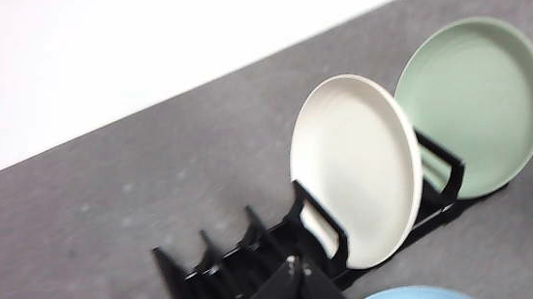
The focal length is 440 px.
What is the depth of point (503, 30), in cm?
47.9
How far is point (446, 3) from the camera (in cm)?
89.1
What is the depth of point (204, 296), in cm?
46.7
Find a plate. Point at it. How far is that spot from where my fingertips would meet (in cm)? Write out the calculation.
Where the fingertips would meet: at (298, 272), depth ≈ 13.3 cm
Plate: at (471, 90), depth ≈ 52.4 cm
Forward = object depth - fingertip depth = 52.4 - 13.3 = 39.1 cm
Right of the fingertips ≈ 20.4 cm
Down from the fingertips ≈ -13.7 cm
Total distance = √(forward² + right² + down²) = √(39.1² + 20.4² + (-13.7)²) = 46.2 cm
